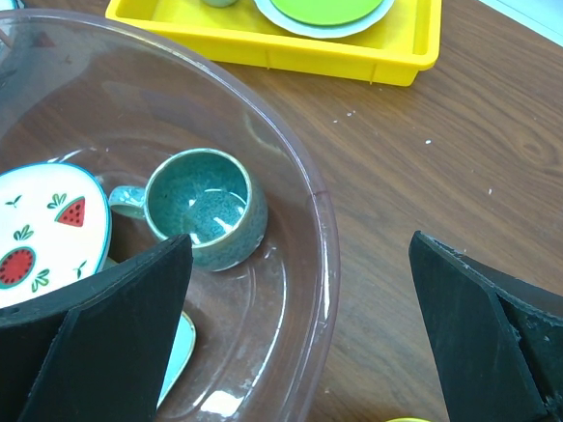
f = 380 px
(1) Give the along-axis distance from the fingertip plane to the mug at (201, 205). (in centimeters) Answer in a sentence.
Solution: For the fingertips to be even with the mug at (201, 205), the arm must advance 16.3 cm.
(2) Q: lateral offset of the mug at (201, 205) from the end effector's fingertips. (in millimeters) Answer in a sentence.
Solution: With respect to the gripper tips, the lateral displacement of the mug at (201, 205) is 105 mm to the left.
